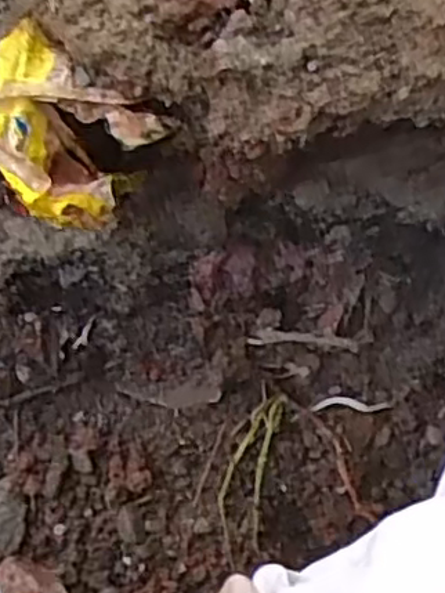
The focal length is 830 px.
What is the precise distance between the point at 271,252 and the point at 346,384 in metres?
0.097

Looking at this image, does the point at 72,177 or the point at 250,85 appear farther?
the point at 72,177

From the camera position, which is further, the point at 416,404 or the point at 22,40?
the point at 416,404

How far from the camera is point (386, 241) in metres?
0.452

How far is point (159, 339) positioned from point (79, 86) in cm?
20.6

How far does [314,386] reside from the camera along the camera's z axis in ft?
1.599

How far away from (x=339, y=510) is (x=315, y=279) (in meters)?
0.135

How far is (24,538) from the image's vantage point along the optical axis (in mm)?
467

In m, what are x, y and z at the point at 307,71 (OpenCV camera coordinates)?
(0.026, -0.068, 0.250)

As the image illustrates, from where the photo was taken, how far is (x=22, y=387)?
471mm

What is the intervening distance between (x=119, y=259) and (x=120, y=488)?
13.3 cm

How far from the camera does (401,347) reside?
485 mm

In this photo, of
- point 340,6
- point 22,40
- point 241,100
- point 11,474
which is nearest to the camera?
point 340,6

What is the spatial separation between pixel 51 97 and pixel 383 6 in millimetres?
117

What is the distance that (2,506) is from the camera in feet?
1.520

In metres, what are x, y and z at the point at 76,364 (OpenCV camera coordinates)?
(-0.080, 0.038, 0.460)

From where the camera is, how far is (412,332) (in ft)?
1.591

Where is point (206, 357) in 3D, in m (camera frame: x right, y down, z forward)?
(-0.009, 0.034, 0.466)

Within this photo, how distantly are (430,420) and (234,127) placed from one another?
0.272m

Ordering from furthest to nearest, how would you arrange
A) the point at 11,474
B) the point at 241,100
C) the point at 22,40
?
the point at 11,474 > the point at 22,40 > the point at 241,100

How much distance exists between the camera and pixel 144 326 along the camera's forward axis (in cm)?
47.2

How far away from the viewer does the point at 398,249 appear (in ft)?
1.502

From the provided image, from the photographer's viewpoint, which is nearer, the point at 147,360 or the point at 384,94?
the point at 384,94
